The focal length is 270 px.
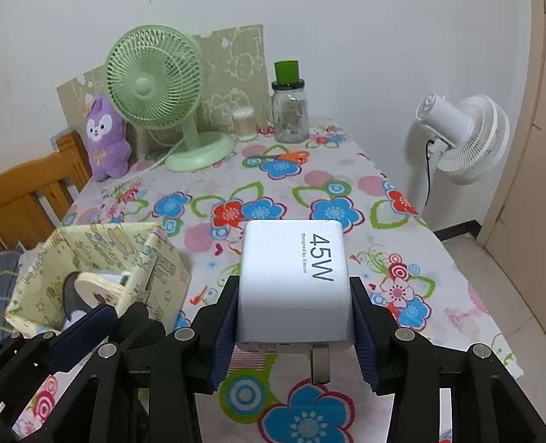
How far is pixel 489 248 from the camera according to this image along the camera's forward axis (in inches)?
41.59

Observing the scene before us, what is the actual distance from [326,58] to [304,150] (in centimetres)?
28.4

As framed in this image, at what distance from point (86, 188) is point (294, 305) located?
728 millimetres

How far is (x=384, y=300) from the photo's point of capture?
0.874 ft

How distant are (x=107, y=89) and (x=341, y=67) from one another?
0.58 m

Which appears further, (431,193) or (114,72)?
(431,193)

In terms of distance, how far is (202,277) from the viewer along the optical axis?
0.33 meters

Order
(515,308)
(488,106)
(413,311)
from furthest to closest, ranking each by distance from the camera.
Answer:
(515,308)
(488,106)
(413,311)

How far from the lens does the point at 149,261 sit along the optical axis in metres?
0.24

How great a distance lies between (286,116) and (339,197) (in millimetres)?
245

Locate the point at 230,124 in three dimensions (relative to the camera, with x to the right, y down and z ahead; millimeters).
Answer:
(-118, -263, 683)

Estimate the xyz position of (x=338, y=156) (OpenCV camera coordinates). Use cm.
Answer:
(13.3, -13.3, 52.2)

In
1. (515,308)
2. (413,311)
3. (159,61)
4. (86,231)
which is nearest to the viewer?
(413,311)

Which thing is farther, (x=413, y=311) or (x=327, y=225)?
(x=413, y=311)

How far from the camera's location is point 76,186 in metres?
0.65

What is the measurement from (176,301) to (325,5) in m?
0.71

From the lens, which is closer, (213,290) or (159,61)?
(213,290)

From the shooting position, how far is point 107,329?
0.377ft

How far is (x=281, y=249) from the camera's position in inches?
4.36

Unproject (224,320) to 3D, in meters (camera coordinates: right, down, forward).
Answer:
(-0.017, 0.035, 0.088)

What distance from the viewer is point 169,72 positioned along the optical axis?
0.38m

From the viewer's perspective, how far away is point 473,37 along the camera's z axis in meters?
0.53

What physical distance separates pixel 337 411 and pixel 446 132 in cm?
70.3
